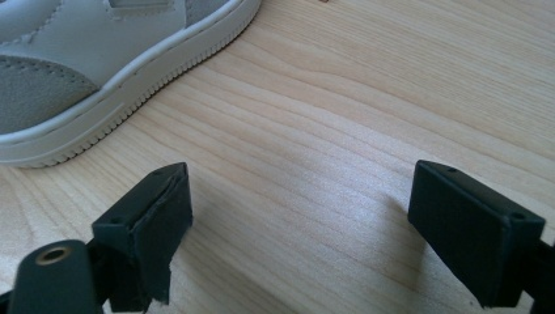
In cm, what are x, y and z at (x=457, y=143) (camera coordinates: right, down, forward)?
(7.5, -0.6, 11.7)

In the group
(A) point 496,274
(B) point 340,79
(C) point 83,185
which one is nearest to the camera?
(A) point 496,274

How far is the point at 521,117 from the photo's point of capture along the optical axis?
124 mm

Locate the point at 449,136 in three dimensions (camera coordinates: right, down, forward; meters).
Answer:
(0.072, -0.008, 0.119)

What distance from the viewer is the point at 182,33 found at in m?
0.122

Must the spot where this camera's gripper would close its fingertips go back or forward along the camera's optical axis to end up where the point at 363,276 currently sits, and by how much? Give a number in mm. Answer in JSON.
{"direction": "back", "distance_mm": 20}

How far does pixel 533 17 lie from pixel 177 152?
7.93 inches

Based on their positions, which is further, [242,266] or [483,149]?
[483,149]

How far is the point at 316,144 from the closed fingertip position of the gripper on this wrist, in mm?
14

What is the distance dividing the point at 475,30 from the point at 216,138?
149mm

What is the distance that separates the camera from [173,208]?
75mm

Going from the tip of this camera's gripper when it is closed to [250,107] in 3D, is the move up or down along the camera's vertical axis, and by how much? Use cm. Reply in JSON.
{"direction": "up", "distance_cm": 2.8}

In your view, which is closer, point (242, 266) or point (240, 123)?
point (242, 266)

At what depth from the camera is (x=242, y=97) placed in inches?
5.11

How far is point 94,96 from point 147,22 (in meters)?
0.034

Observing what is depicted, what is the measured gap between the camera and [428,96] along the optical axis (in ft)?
0.426

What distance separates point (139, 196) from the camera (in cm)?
6.8

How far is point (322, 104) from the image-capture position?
0.419 ft

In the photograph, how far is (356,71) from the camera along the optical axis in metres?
0.138

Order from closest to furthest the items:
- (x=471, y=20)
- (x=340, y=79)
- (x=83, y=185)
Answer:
1. (x=83, y=185)
2. (x=340, y=79)
3. (x=471, y=20)

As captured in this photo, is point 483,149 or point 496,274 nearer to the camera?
point 496,274

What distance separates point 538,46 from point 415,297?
147mm

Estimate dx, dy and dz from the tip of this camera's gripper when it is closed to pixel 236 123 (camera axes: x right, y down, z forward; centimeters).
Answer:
(-2.6, -2.1, 1.0)

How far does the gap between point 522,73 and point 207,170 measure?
155mm

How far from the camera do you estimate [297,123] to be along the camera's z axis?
0.123m

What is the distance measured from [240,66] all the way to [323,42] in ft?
0.151

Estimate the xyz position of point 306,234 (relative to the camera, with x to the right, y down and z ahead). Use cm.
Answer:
(1.0, 2.7, 9.9)
